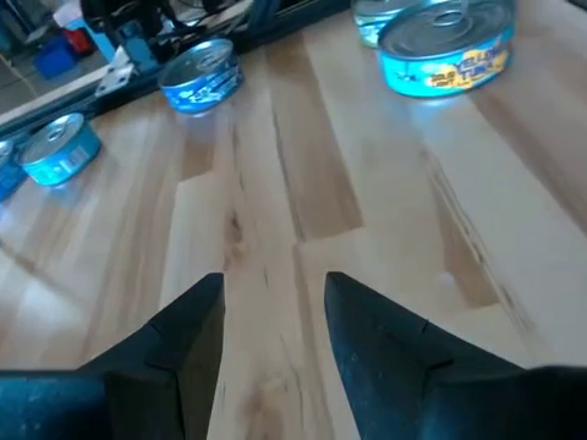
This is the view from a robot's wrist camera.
1. Would someone who claims the lid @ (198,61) lies right of the image centre be mistaken?
yes
2. Assuming x increases rightward, does the lid have a larger x-coordinate than the image's centre pixel?
no
